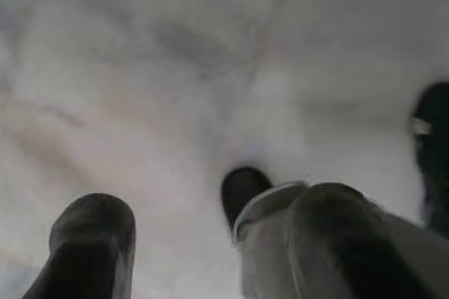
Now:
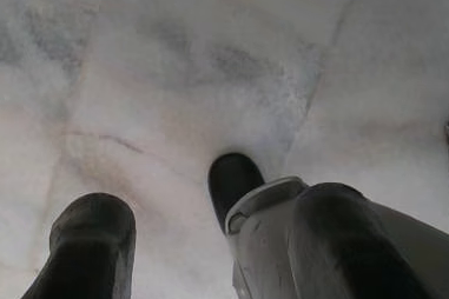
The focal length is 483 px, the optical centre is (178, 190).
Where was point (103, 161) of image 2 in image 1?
[43, 134]
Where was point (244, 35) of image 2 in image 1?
[186, 12]
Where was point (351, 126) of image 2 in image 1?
[290, 106]
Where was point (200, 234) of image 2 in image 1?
[139, 210]
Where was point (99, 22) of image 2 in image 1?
out of view
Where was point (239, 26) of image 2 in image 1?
[181, 2]
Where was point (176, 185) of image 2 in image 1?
[115, 160]
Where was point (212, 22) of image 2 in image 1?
out of view
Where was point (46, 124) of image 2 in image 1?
out of view
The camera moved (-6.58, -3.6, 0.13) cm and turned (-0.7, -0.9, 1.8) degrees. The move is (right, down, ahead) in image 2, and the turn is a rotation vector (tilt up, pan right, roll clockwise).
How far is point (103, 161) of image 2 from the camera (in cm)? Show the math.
Same point in image 1: (43, 134)
Lens distortion: small
With the camera's turn undone = (43, 134) rotated by (0.7, 0.9, -1.8) degrees = (49, 132)
Disparity in x = 49 - 103 = -54 px
Pixels from centre = 49 - 178 = -129 px
Depth = (focal length · move right - pixels from centre · move ahead) / disparity = (483 · (-6.58) - (-129) · 0.13) / (-54) = (-3178.14 - (-16.77)) / (-54) = -3161.37 / (-54) = 58.5 cm
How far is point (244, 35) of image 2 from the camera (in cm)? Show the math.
Same point in image 1: (186, 12)
Lens distortion: small
With the camera's turn undone = (186, 12) rotated by (0.7, 0.9, -1.8) degrees = (188, 5)
Disparity in x = 188 - 244 = -56 px
Pixels from centre = 188 - 178 = 10 px
Depth = (focal length · move right - pixels from centre · move ahead) / disparity = (483 · (-6.58) - 10 · 0.13) / (-56) = (-3178.14 - 1.3) / (-56) = -3179.44 / (-56) = 56.8 cm
